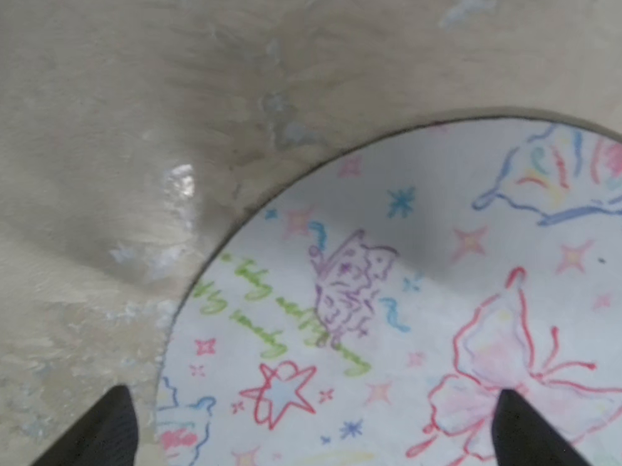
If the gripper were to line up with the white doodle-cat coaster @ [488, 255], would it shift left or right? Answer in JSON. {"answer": "right"}
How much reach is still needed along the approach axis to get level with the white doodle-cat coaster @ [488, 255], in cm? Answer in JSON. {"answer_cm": 3.4}
